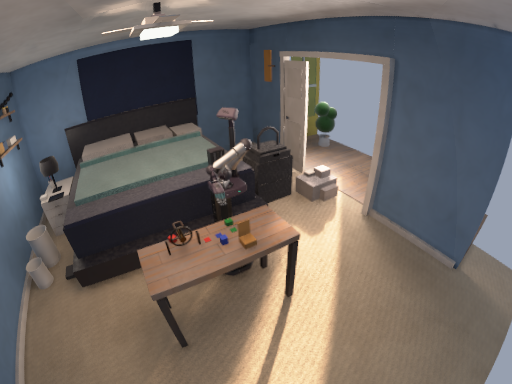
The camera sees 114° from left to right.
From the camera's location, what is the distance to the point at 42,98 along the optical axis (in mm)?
3140

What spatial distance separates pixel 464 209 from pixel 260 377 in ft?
8.584

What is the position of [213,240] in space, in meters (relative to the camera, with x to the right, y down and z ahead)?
(-0.328, 0.374, 1.938)

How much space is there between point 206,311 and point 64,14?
283.8 cm

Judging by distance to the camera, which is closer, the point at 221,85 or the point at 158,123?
the point at 158,123

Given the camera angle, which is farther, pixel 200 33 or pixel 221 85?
pixel 221 85

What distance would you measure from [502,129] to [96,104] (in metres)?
5.664

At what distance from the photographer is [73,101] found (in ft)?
11.489

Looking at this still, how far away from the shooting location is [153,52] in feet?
12.752

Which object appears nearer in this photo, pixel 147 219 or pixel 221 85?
pixel 147 219

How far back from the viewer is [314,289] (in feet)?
7.866

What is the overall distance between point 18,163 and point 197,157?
306.8cm

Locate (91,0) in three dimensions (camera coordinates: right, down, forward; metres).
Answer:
(-1.132, -1.318, 1.154)

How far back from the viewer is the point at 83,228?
7.405 feet

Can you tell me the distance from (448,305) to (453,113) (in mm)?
1986

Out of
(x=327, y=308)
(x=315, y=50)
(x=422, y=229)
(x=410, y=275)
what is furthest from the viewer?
(x=315, y=50)

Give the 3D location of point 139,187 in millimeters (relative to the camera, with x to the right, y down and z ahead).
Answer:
(-1349, -52, 2763)

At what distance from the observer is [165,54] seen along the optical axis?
4.018 m

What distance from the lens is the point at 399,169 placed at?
2827 mm

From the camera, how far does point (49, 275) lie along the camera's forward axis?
231.6 centimetres

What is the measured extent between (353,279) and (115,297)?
8.309ft

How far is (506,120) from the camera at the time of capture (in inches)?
58.83

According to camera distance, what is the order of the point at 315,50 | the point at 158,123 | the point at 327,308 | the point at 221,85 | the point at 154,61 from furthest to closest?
1. the point at 221,85
2. the point at 158,123
3. the point at 154,61
4. the point at 315,50
5. the point at 327,308
